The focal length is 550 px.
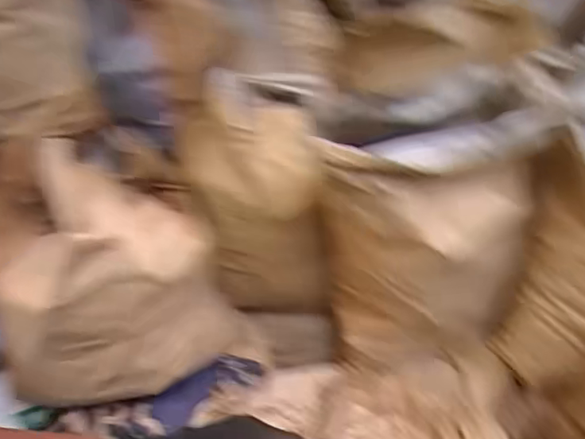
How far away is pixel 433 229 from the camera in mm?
715

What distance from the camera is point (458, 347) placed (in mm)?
928

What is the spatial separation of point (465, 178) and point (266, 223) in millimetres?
325

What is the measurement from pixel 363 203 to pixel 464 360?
412mm

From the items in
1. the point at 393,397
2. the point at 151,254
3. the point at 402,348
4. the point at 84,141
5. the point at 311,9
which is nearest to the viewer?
the point at 393,397

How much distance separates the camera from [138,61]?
93.1cm

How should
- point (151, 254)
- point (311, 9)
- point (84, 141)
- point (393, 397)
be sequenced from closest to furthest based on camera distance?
1. point (393, 397)
2. point (151, 254)
3. point (84, 141)
4. point (311, 9)

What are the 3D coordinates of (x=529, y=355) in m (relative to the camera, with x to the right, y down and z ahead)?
(0.408, 0.234, 0.933)

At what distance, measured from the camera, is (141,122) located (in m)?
0.995

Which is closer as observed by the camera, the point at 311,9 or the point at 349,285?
the point at 349,285

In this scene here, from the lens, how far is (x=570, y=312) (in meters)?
0.844

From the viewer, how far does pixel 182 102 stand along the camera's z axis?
953 mm

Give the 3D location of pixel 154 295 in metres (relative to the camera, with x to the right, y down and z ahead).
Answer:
(-0.186, 0.103, 0.748)

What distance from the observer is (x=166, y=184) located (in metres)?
0.857

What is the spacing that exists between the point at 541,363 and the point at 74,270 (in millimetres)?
753

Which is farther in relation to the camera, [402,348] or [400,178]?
[402,348]

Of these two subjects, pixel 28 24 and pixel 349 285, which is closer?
pixel 28 24

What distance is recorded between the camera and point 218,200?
869 millimetres

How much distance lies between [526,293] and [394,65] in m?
0.469

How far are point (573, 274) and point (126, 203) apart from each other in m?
0.663

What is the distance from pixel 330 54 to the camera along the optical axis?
1.039 metres

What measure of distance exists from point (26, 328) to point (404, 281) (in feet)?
1.720

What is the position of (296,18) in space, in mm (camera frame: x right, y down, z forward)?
(7, -395, 1081)
